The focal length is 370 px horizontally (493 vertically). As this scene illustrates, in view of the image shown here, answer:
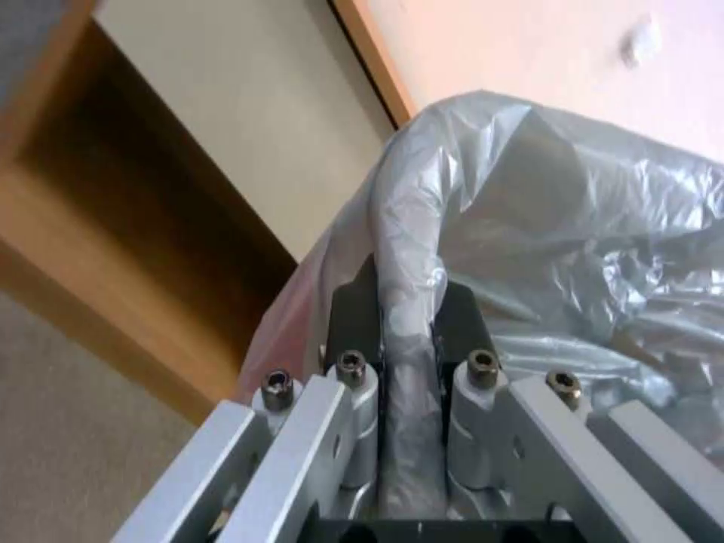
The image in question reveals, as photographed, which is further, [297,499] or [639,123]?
[639,123]

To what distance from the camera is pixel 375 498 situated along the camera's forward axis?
0.332 ft

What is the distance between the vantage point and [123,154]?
53.4cm

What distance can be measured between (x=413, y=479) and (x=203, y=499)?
5.3cm

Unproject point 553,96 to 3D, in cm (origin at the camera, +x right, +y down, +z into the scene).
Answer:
(36.8, -25.7, 71.4)

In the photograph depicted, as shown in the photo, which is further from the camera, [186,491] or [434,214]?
[434,214]

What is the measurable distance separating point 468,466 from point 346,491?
32mm

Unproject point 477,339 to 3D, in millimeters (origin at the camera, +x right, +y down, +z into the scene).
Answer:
(31, 14, 101)

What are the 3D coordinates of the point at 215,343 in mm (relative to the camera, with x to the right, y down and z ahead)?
(-219, 78, 542)

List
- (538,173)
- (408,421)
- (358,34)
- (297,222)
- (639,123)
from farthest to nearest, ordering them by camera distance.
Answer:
(639,123) → (297,222) → (358,34) → (538,173) → (408,421)

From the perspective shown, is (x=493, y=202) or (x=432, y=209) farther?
(x=493, y=202)

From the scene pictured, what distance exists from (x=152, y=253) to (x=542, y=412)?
0.55m

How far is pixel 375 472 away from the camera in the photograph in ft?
0.33

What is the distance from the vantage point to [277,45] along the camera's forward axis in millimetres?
293

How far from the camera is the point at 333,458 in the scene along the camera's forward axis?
8.0 centimetres

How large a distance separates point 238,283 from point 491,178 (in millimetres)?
577

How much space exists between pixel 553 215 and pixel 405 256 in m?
0.08

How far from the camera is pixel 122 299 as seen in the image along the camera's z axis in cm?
43.9

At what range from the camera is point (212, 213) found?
661 millimetres

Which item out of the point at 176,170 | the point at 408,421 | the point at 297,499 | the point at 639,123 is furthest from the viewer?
the point at 639,123

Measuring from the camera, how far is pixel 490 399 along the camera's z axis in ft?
0.28

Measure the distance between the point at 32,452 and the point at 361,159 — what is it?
39.6 cm

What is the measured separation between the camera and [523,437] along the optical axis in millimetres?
76
